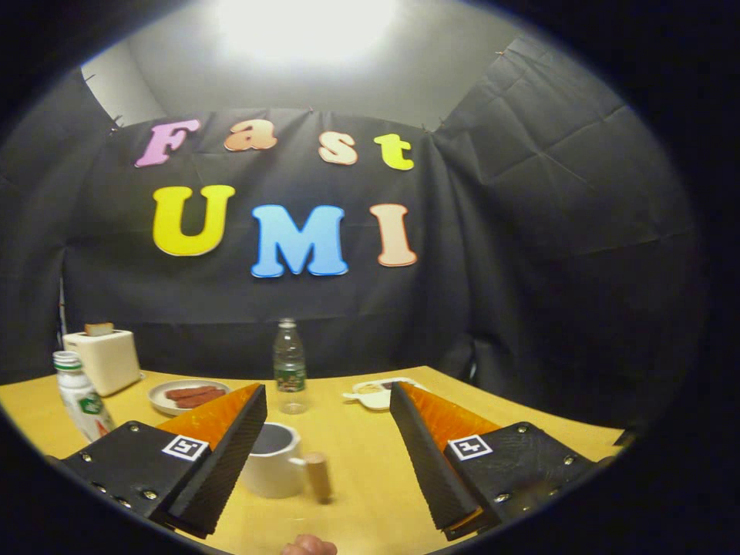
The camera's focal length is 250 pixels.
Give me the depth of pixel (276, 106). Approximately 99 cm
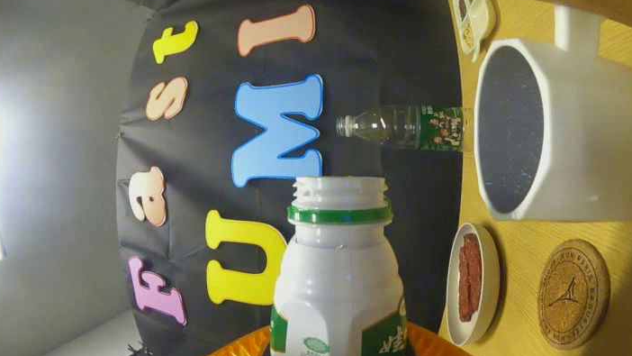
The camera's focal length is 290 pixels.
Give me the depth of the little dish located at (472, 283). Approximately 26 cm
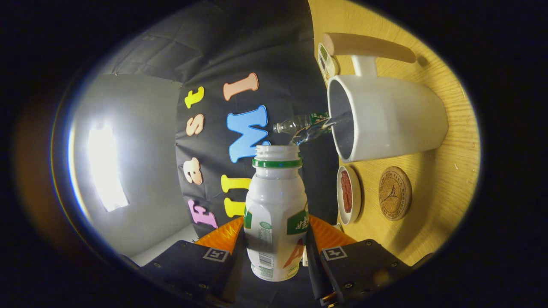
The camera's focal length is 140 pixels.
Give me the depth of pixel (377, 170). Approximately 16 cm
